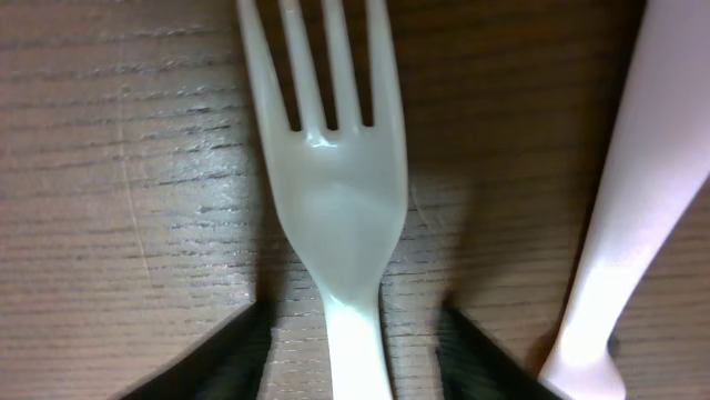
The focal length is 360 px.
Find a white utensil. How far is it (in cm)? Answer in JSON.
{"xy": [336, 177], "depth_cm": 6.9}
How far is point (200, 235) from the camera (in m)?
0.08
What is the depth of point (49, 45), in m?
0.06
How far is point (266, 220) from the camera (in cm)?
8.1
